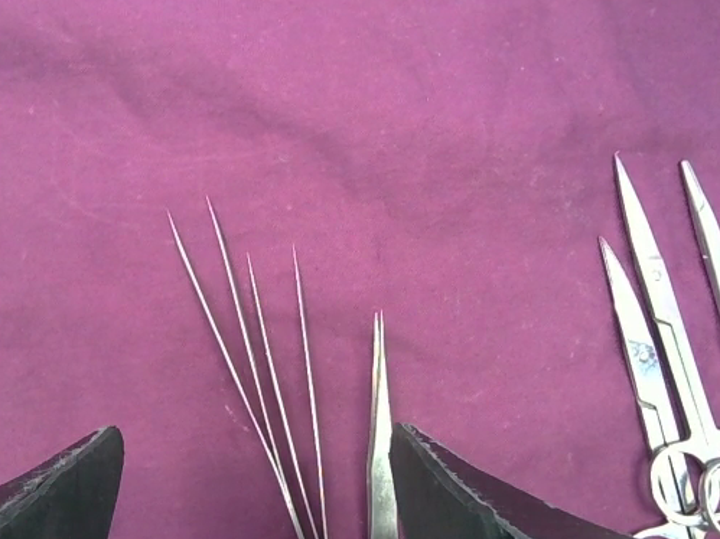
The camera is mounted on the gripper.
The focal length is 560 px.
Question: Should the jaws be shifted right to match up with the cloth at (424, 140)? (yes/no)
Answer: yes

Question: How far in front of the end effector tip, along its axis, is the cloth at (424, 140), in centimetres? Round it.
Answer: 12

